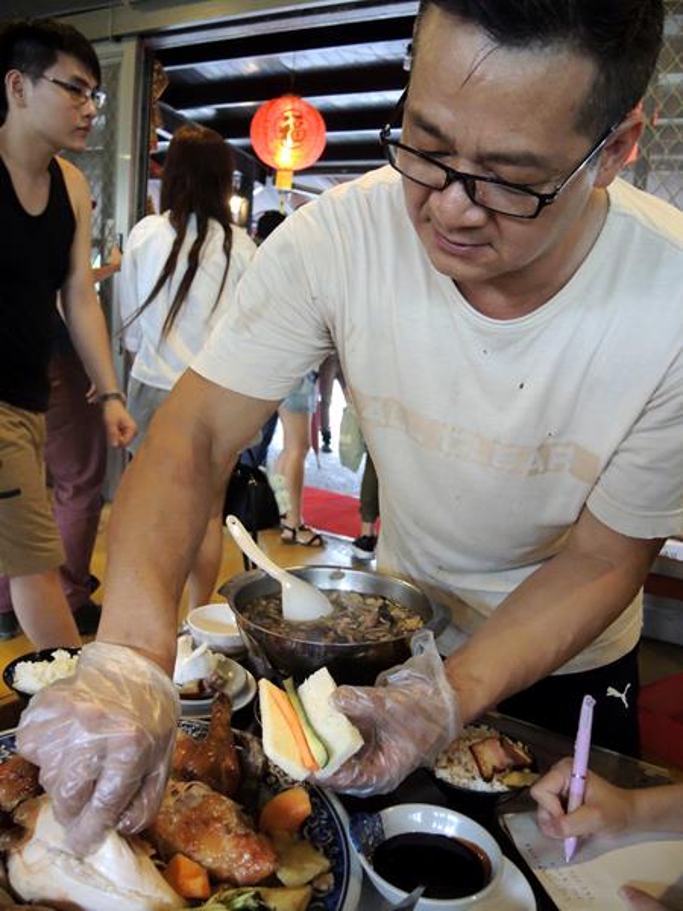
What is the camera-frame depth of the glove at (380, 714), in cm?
66.0
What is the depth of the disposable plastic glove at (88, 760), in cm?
54.0
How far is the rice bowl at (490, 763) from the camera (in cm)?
70.2
